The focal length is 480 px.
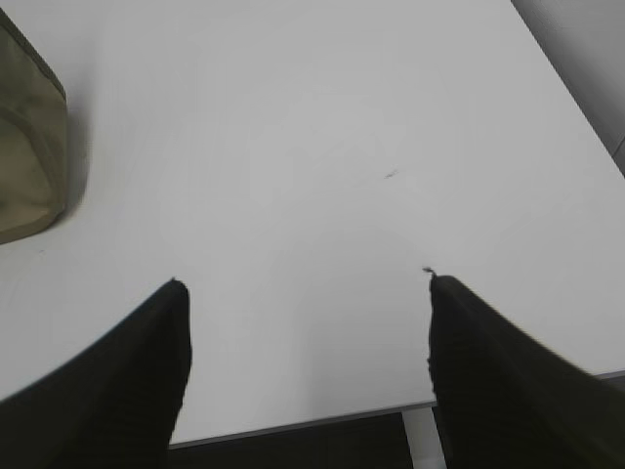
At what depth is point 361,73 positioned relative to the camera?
0.47m

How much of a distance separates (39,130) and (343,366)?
294mm

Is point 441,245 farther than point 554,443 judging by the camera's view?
Yes

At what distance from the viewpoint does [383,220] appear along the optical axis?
1.245 feet

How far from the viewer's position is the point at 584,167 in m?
0.39

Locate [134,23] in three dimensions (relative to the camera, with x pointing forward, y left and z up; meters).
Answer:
(0.542, 0.202, 0.216)

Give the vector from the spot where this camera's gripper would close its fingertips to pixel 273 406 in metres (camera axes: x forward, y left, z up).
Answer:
(0.190, 0.025, -0.097)

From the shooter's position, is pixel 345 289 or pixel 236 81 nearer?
pixel 345 289

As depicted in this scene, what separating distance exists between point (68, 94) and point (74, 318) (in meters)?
0.25

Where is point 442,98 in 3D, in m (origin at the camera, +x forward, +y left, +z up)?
(0.445, -0.119, 0.110)

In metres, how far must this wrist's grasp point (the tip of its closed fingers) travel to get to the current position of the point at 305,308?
0.23

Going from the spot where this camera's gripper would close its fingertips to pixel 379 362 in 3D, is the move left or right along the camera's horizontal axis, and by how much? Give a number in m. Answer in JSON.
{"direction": "right", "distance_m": 0.044}

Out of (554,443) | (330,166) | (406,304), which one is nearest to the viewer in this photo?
(554,443)

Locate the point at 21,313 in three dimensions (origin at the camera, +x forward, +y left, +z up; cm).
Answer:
(36.1, 21.9, -7.2)

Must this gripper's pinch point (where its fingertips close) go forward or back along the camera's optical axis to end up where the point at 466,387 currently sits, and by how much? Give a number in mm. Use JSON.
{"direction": "back", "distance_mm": 25}

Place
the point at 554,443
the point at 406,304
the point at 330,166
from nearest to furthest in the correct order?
1. the point at 554,443
2. the point at 406,304
3. the point at 330,166

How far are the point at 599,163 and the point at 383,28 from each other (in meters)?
0.25

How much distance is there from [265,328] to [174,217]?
0.416 ft

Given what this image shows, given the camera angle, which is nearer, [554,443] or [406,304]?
[554,443]

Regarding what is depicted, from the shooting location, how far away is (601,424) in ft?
0.20

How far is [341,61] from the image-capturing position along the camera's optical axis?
1.586 feet

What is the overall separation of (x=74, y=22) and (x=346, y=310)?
463 mm

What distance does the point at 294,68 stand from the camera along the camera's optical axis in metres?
0.48

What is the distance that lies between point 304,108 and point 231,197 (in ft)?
0.38

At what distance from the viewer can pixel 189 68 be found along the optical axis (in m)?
0.49

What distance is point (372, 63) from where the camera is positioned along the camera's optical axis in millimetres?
477

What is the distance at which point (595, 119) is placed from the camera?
479 mm
